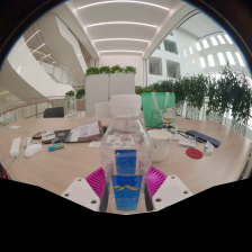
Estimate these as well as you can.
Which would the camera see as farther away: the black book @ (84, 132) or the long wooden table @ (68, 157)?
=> The more distant is the black book.
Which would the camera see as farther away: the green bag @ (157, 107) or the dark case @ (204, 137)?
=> The more distant is the green bag.
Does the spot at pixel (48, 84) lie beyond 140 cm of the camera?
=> Yes.
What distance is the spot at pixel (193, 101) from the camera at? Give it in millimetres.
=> It's 2539 mm away.
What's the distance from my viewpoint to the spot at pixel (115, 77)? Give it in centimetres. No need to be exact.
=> It's 276 cm away.
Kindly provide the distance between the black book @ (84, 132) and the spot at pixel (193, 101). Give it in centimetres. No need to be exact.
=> ~319 cm
